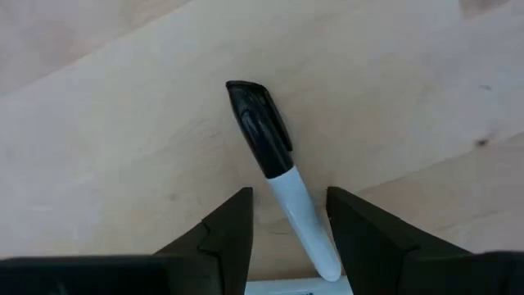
Are the gripper fingertips closer than 20 mm to the black-capped white marker near (282, 192)? Return JSON.
Answer:
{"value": true}
